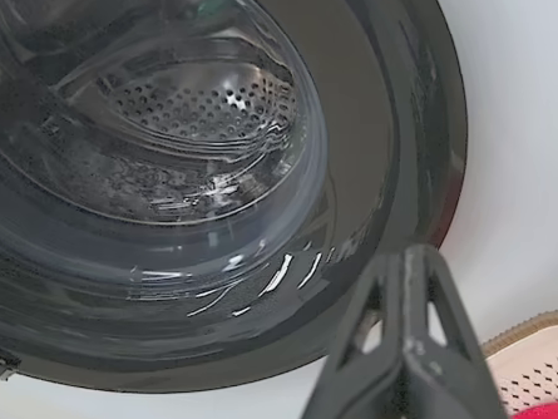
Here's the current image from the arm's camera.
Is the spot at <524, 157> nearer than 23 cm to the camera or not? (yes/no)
No.

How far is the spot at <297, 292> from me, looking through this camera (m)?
0.568 m.

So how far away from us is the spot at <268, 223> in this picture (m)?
0.571 m.

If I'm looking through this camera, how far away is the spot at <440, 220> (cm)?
50.2 cm.

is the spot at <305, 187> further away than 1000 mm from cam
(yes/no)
No.

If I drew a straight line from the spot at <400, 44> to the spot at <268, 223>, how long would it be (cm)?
22.0 cm.

